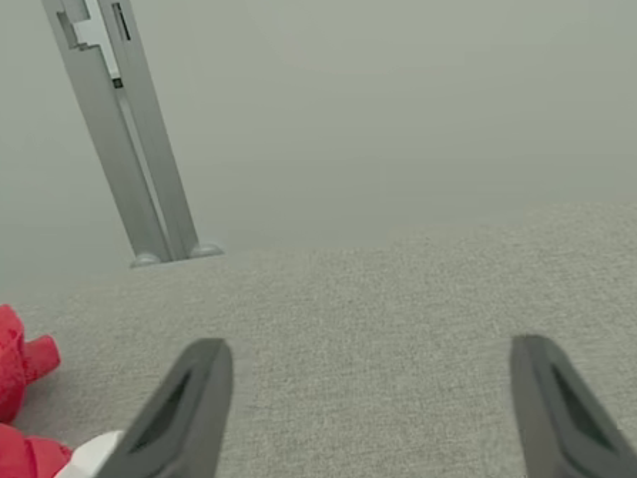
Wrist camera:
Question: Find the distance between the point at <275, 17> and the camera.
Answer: 69.6 cm

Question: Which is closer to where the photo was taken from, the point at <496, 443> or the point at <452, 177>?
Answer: The point at <496, 443>

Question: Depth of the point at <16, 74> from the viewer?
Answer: 72.4 cm

